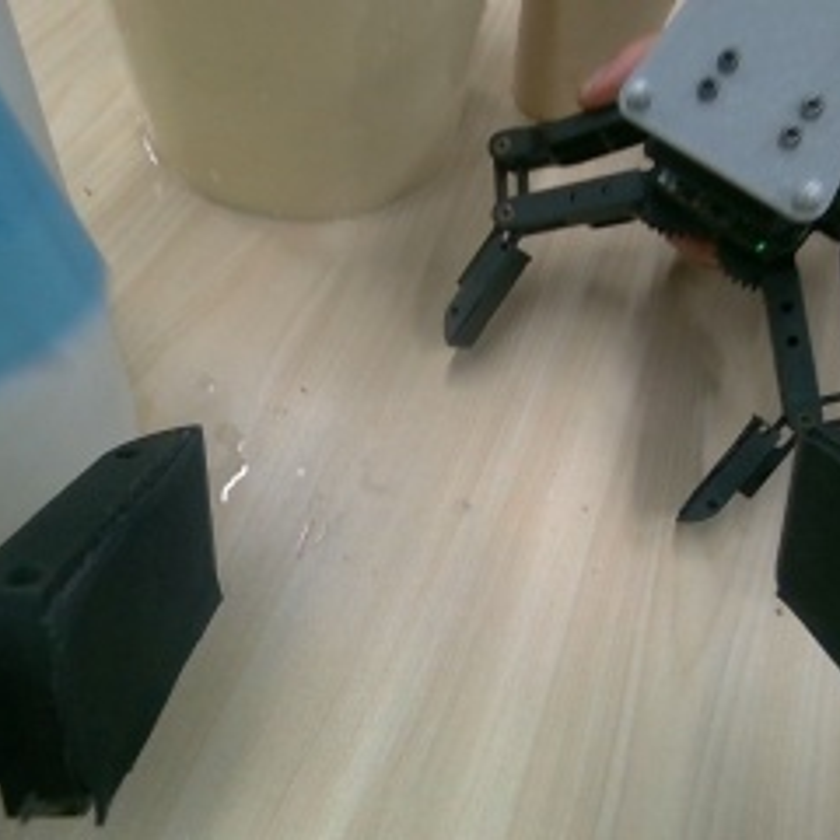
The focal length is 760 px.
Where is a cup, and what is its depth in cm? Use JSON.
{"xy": [302, 92], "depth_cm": 25.0}
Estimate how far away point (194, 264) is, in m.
0.28
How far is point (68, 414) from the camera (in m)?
0.17
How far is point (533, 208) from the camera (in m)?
0.24
